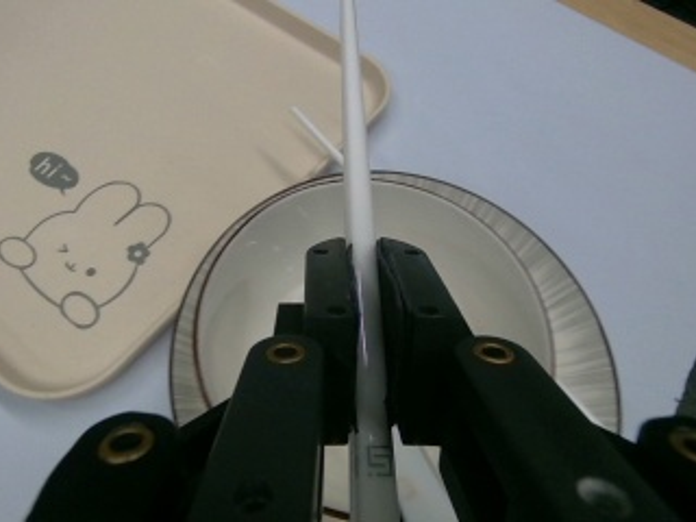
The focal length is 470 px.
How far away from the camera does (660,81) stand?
34.6 cm

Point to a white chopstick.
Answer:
(351, 142)

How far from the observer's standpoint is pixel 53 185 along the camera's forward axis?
0.792 ft

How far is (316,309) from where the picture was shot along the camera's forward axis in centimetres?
8.0

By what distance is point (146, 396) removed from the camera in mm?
202

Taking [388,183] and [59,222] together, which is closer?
[388,183]

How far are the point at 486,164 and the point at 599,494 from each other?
0.261 m

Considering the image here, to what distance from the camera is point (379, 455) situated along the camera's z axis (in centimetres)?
8.3

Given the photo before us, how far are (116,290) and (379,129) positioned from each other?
0.575ft

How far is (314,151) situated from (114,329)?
0.472 feet

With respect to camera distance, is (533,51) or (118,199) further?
(533,51)

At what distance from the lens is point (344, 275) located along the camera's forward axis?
0.308 ft

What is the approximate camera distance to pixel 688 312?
26.2cm

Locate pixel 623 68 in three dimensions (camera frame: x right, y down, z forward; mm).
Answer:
(196, -138, 347)

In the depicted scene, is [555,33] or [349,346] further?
[555,33]

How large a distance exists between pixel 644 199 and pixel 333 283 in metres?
0.277

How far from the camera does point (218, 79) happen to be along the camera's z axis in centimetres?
29.0

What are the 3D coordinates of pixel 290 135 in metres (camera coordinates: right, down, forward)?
(-0.034, -0.074, 0.277)
